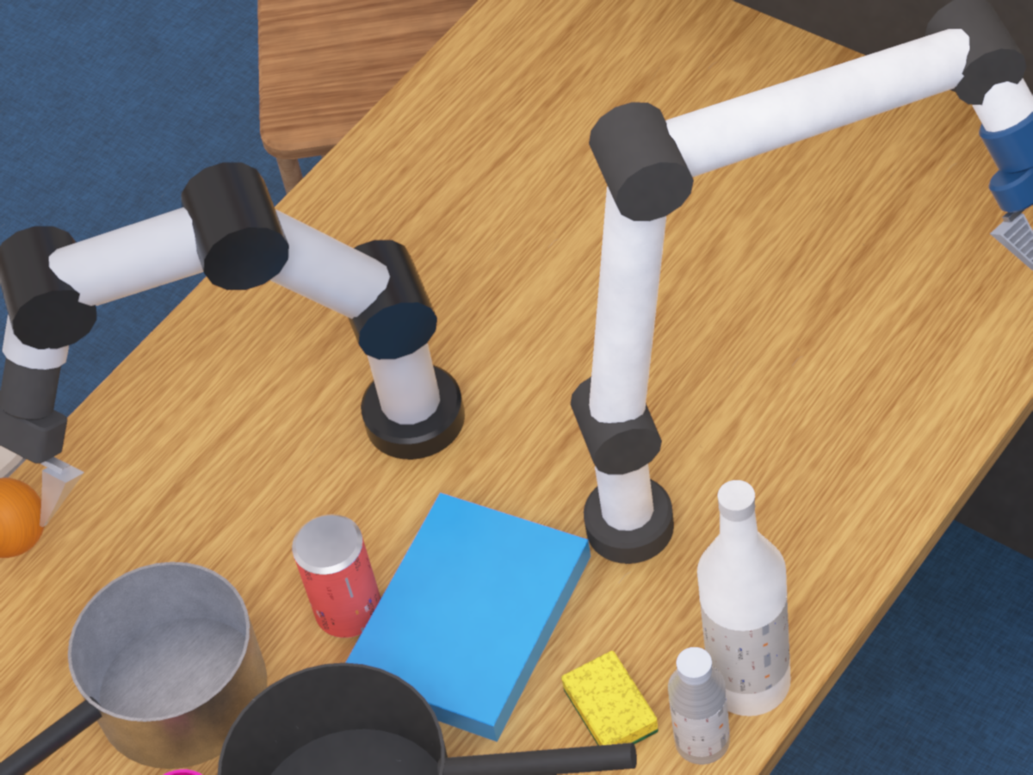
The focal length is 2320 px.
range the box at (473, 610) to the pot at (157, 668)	0.31m
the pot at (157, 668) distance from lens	2.22m
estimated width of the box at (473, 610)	0.16m
